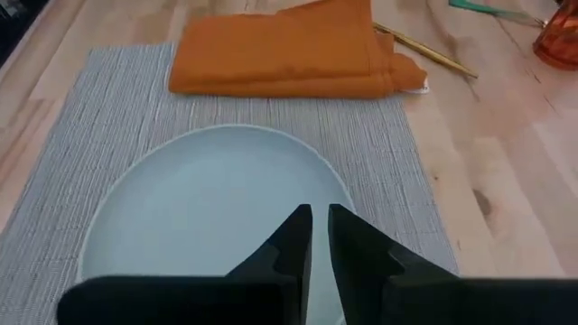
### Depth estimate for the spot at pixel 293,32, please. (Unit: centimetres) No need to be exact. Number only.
33

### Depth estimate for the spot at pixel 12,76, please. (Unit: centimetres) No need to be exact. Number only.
33

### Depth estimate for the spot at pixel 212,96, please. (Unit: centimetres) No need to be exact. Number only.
32

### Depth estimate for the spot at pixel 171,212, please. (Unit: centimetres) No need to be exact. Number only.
24

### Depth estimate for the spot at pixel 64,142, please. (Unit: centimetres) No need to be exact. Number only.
29

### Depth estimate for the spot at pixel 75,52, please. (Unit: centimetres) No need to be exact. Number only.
36

